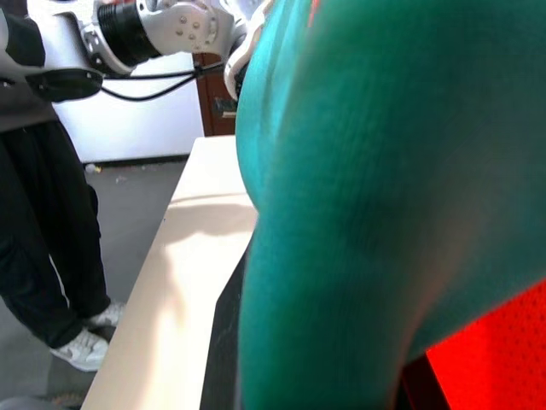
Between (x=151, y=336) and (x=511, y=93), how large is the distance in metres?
0.298

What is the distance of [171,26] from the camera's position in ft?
1.002

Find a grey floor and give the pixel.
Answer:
[128,213]

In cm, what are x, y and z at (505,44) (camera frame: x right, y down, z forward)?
(3.7, -2.5, 5.2)

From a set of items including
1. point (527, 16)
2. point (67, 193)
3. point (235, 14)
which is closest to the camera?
point (527, 16)

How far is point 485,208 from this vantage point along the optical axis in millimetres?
63

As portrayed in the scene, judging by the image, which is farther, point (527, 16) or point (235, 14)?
point (235, 14)

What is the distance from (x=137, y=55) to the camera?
0.320 metres

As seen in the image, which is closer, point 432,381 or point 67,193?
point 432,381

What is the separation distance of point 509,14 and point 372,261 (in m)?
0.044

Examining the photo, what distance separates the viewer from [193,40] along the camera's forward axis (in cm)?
31.8

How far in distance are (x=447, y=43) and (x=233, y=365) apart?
0.068 m

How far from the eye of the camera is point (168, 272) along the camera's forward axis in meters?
0.352

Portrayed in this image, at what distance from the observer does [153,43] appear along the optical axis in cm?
31.4

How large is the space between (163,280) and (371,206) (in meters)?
0.322

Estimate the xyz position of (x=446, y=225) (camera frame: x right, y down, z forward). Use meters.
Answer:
(0.032, 0.004, 0.060)

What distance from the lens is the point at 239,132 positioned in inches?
3.81

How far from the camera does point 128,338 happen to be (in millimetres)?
280
